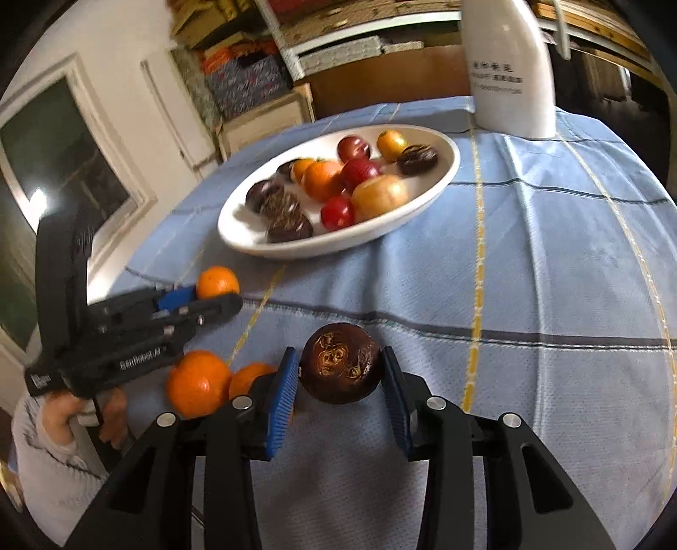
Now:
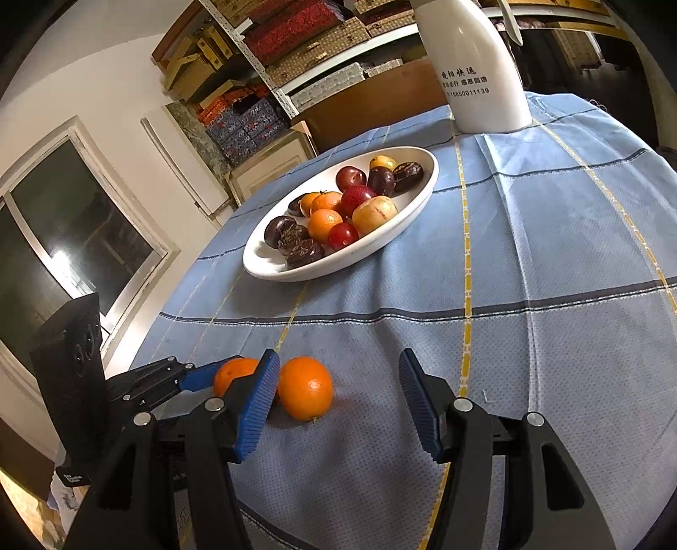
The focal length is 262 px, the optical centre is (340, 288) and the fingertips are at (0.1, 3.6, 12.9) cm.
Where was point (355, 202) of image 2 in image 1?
[358, 177]
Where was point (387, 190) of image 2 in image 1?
[395, 171]
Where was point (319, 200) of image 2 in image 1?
[314, 168]
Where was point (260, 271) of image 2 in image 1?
[235, 239]
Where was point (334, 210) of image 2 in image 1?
[330, 182]
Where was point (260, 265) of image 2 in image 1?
[235, 231]
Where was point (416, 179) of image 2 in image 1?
[428, 165]
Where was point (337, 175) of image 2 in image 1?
[339, 144]
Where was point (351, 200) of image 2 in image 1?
[353, 174]
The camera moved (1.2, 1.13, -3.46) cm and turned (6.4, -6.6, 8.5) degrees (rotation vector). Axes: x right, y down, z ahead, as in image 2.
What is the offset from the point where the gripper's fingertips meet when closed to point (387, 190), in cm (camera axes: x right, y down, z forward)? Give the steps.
In image 1: (395, 171)
Lens distortion: small
With the camera's turn undone = (395, 171) rotated by (-6.4, 6.6, -8.5) degrees = (408, 193)
Disparity in x = 408 - 387 = 21 px
Pixels from centre = 408 - 340 = 68 px
Depth = (focal length * move right - pixels from centre * move ahead) / disparity = (262 * 1.2 - 68 * (-3.46)) / 21 = (314.4 - (-235.28)) / 21 = 549.68 / 21 = 26.2 cm
Right of the camera ≈ 5.0 cm
Down from the camera ≈ -10.4 cm
Offset = (right, down, depth) - fingertips = (5.0, -10.4, 26.2) - (0.1, 3.6, 12.9) = (4.9, -14.0, 13.3) cm
Between the fingers? no
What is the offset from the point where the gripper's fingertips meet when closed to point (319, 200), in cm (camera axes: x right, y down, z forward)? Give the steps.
In image 1: (314, 168)
Lens distortion: too large to triangulate
Depth by eye ≈ 28.0 cm
Right of the camera ≈ -2.4 cm
Down from the camera ≈ -9.8 cm
Offset = (right, down, depth) - fingertips = (-2.4, -9.8, 28.0) - (0.1, 3.6, 12.9) = (-2.5, -13.4, 15.1) cm
Between the fingers? no
